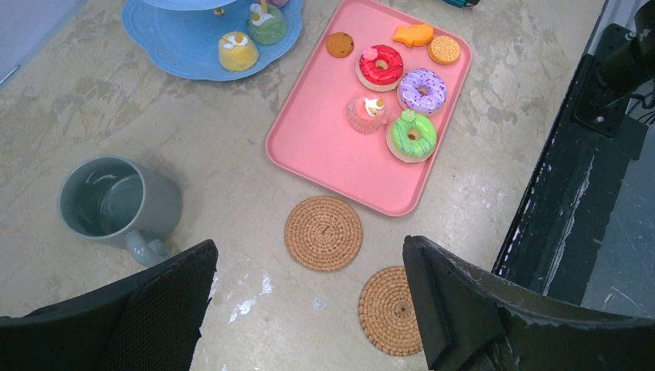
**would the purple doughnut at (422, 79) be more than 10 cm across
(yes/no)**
No.

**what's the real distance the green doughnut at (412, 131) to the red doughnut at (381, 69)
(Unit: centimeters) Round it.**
Approx. 10 cm.

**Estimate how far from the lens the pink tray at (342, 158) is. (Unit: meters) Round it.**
Approx. 0.46 m.

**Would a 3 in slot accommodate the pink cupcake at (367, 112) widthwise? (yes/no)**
Yes.

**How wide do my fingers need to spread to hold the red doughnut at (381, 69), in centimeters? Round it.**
Approx. 7 cm.

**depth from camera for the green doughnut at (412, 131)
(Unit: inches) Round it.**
Approx. 18 in.

